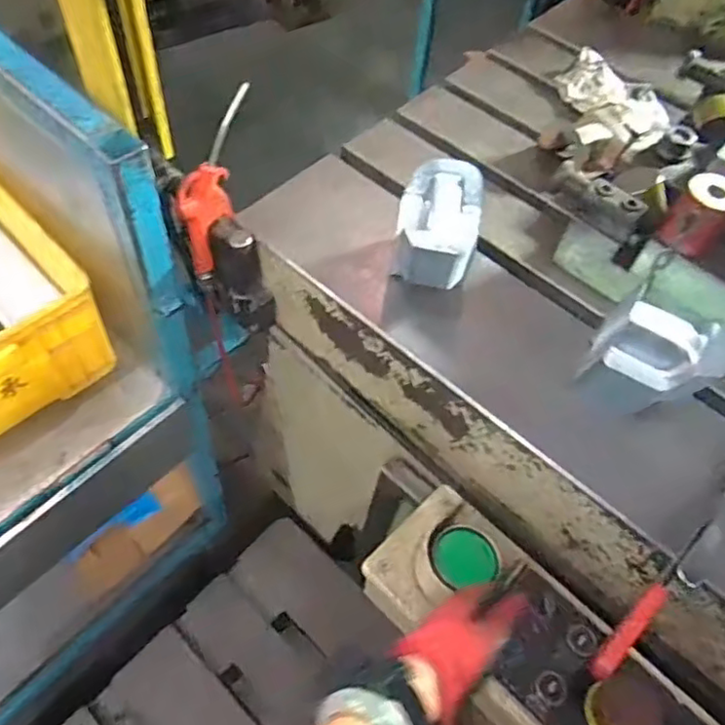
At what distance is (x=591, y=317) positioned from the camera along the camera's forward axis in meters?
0.72

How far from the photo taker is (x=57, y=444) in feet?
2.81

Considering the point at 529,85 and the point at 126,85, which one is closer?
the point at 126,85

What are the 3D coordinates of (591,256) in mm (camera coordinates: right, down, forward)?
(251, -116, 714)

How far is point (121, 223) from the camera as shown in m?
0.65

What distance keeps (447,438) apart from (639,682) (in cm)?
29.4

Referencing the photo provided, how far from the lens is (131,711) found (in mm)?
1163

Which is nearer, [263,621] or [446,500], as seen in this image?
[446,500]

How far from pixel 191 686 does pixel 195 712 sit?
0.04 metres

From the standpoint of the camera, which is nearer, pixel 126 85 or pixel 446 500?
pixel 126 85

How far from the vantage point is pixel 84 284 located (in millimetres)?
769

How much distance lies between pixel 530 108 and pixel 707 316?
1.400 ft

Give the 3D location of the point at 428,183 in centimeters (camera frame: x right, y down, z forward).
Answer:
(6.6, -18.3, 65.9)

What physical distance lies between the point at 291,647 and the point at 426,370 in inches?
31.38

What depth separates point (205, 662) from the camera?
1.22 m

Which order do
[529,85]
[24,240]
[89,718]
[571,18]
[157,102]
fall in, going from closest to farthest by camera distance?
[157,102], [24,240], [529,85], [89,718], [571,18]

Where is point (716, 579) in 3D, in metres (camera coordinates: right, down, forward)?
(0.303, 0.186, 0.561)

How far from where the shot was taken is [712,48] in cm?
109.0

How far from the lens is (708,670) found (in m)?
0.63

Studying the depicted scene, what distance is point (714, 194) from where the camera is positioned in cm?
61.0

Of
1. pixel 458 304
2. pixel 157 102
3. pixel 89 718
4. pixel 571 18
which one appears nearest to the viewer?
pixel 157 102

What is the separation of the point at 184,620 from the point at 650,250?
1073mm

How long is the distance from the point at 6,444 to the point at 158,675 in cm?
60.4
